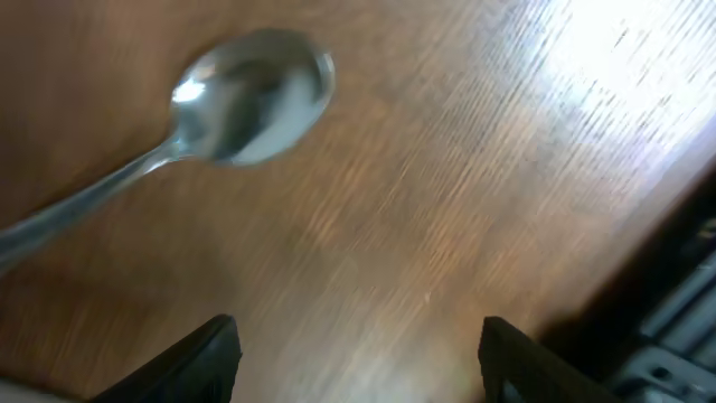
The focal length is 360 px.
**How far is the steel spoon displaced sideways from the gripper fingers?**
left 1.5 inches

**Operator here: in the gripper camera, should I jog up or down to aim at the steel spoon?**
up

**fingertips to the steel spoon, forward component along the gripper's axis only?**
roughly 2.6 inches

